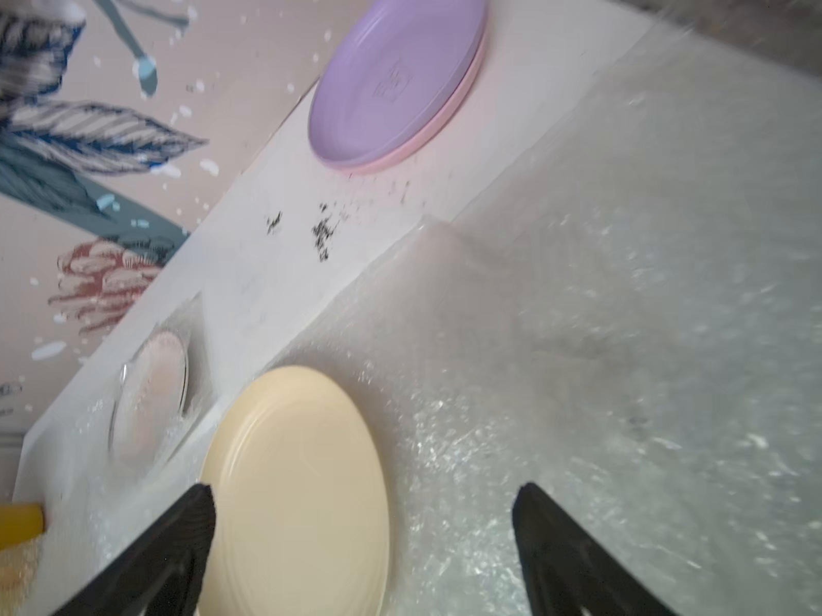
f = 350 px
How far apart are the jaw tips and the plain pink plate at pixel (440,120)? 27.8 cm.
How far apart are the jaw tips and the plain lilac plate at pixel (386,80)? 36.4 cm.
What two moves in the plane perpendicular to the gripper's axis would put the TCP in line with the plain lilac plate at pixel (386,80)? 1.9 cm right, 12.1 cm up.
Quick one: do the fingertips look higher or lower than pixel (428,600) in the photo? Higher.
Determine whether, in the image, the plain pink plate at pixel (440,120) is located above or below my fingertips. Above.
